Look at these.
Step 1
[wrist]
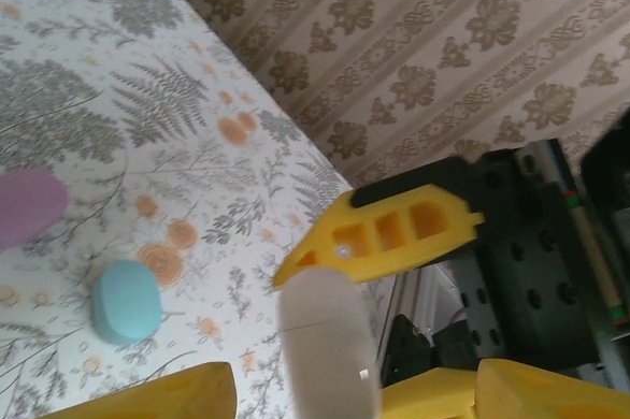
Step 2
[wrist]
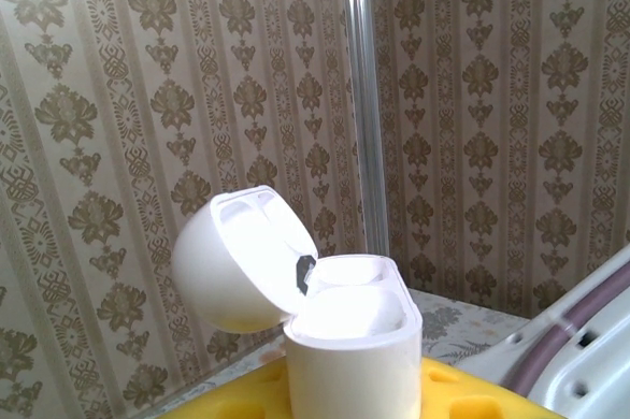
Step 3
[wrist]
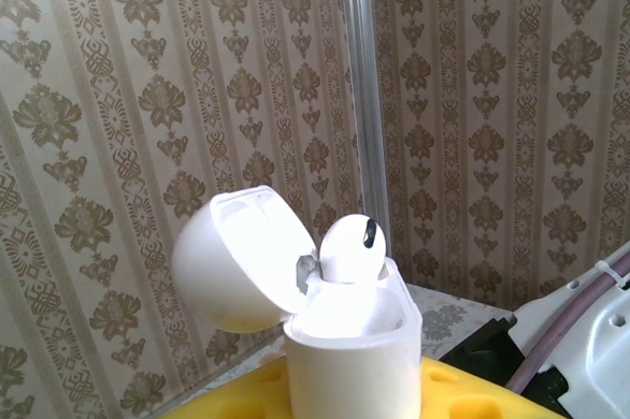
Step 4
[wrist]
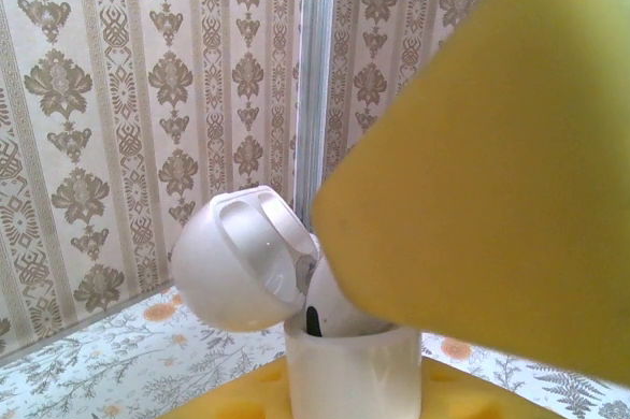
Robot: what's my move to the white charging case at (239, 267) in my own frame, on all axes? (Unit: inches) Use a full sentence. My fingers reach the white charging case at (239, 267) once I move 0.6 inches to the left, 1.7 inches up and 0.9 inches back.
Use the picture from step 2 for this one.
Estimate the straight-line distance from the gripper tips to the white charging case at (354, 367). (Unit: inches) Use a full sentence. The Euclidean distance from the gripper fingertips to the white charging case at (354, 367) is 1.5 inches.
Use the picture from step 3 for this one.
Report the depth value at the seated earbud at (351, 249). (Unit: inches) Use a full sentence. Seen from the camera, the seated earbud at (351, 249) lies at a depth of 3.4 inches.
